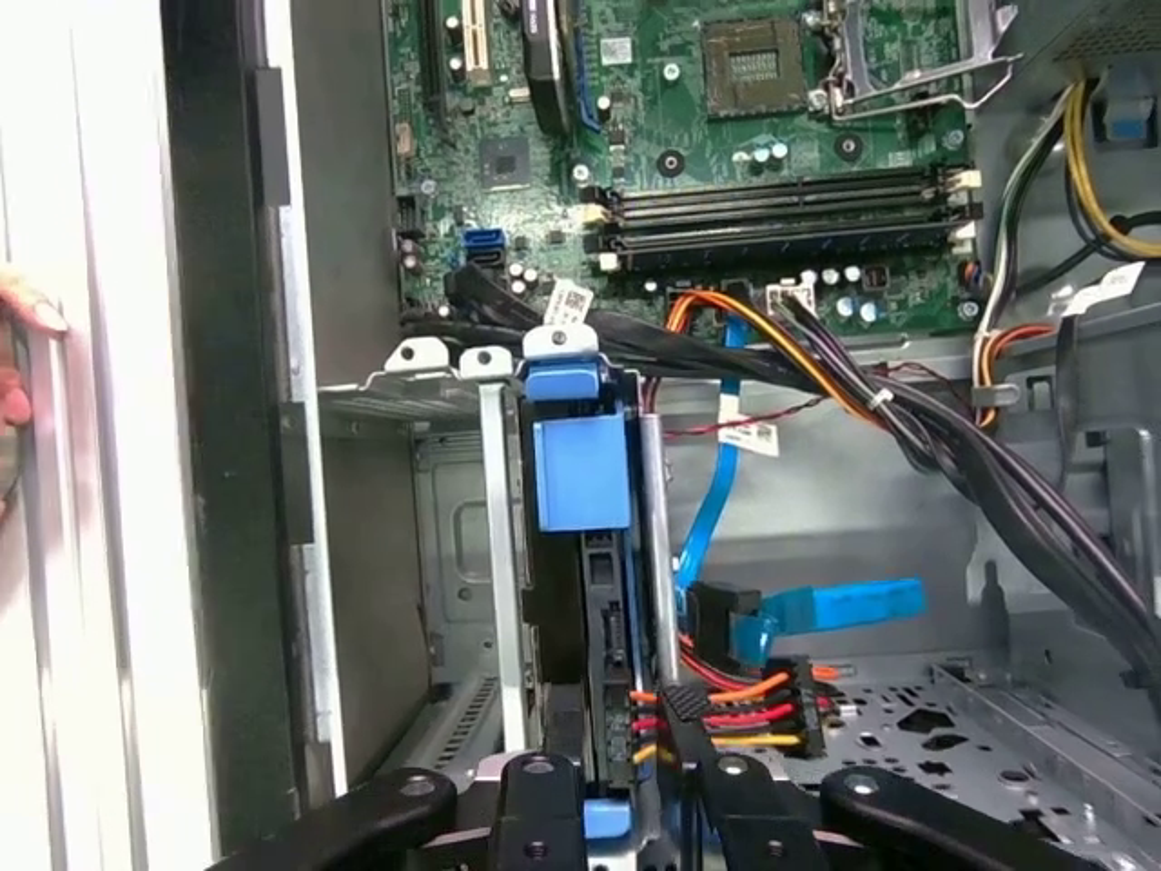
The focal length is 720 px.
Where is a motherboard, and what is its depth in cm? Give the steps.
Pixel: (635, 149)
Edge pixels: (394, 167), (969, 167)
Size in pixels = 969 − 394 = 575 px
True size ≈ 23.9 cm
Depth = focal length × true size / size in pixels = 720 × 23.9 / 575 = 29.9 cm
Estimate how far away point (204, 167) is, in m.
0.156
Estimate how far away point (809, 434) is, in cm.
32.0
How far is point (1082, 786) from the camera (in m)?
0.202
